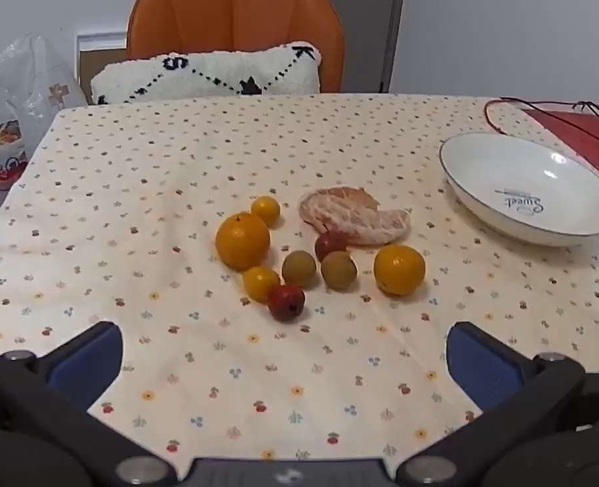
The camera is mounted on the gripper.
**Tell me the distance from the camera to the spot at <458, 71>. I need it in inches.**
65.8

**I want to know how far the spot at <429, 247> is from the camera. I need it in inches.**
16.3

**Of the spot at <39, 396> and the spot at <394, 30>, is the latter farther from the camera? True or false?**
True

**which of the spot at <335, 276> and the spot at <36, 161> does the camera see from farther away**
spot at <36, 161>

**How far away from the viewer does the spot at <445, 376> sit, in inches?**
12.0

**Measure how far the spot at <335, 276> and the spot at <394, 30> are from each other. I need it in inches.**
78.7

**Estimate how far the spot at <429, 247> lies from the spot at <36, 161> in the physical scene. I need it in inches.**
16.2

